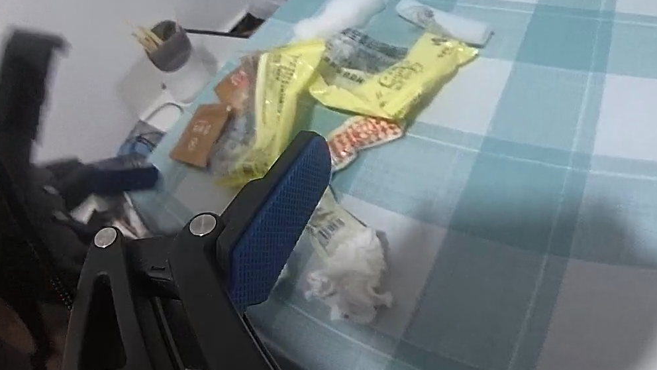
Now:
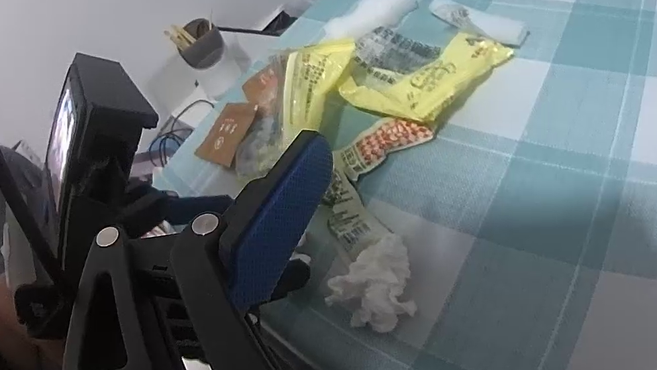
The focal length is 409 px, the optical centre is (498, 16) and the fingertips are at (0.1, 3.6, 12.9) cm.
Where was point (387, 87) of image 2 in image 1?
[356, 87]
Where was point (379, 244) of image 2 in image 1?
[354, 238]
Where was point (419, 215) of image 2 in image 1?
[391, 210]
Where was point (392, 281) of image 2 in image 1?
[368, 274]
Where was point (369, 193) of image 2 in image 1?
[342, 190]
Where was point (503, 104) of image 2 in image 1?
[469, 101]
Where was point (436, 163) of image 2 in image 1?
[406, 159]
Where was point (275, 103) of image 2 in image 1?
[248, 103]
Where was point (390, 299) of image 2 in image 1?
[367, 290]
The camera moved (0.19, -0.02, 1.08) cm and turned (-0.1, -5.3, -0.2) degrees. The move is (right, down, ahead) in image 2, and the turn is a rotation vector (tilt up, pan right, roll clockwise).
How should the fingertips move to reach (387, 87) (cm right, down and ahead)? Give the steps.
Match in image 1: (356, 87)
Lens distortion: too large to triangulate
Depth ≈ 29.2 cm
Right of the camera ≈ -8.3 cm
Down from the camera ≈ 5.3 cm
From the fingertips = (right, down, depth) - fingertips = (-8.3, 5.3, 29.2) - (0.1, 3.6, 12.9) = (-8.4, 1.7, 16.3) cm
Between the fingers? no
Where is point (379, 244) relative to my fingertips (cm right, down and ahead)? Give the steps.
Match in image 1: (354, 238)
Lens distortion: too large to triangulate
Depth ≈ 18.9 cm
Right of the camera ≈ -6.5 cm
Down from the camera ≈ 12.3 cm
From the fingertips = (right, down, depth) - fingertips = (-6.5, 12.3, 18.9) - (0.1, 3.6, 12.9) = (-6.6, 8.7, 6.0) cm
Between the fingers? no
